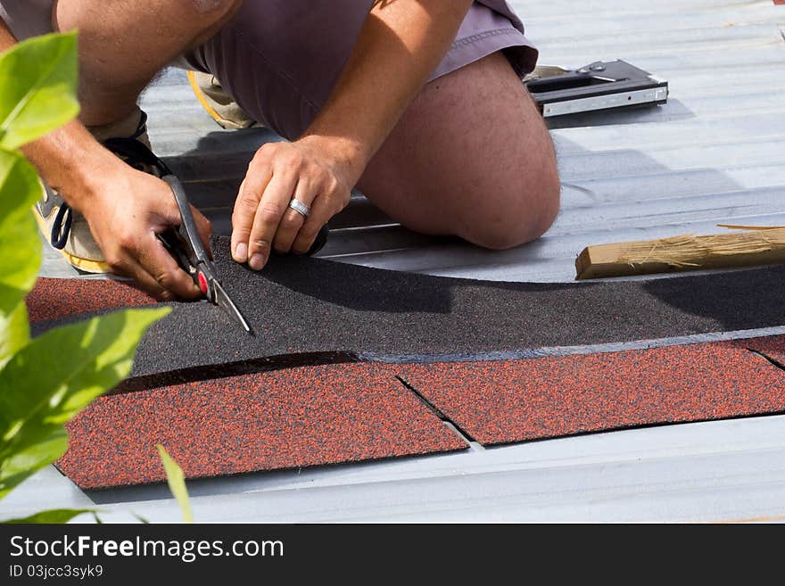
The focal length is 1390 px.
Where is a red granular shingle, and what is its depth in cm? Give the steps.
Position in the image: (251, 425)
Edge pixels: (69, 439), (429, 410)
Apparent size = sqrt((429 - 69)^2 + (439 - 410)^2) = 361 px
Real size: about 29.6 cm
Distance = focal length * real size / apparent size = 1390 * 29.6 / 361 = 114.0 cm
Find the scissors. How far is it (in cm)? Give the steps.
Position in the image: (195, 255)
Edge pixels: (161, 178), (249, 332)
Apparent size = sqrt((249 - 161)^2 + (332 - 178)^2) = 177 px
Real size: about 16.4 cm
Distance = focal length * real size / apparent size = 1390 * 16.4 / 177 = 128.8 cm
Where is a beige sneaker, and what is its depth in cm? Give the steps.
Position in the image: (74, 222)
Edge pixels: (60, 251), (145, 115)
Apparent size = sqrt((145 - 60)^2 + (251 - 115)^2) = 160 px
Real size: about 16.8 cm
Distance = focal length * real size / apparent size = 1390 * 16.8 / 160 = 145.9 cm
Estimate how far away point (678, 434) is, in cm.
115.4
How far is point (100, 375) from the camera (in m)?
0.67
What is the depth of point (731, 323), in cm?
131.3
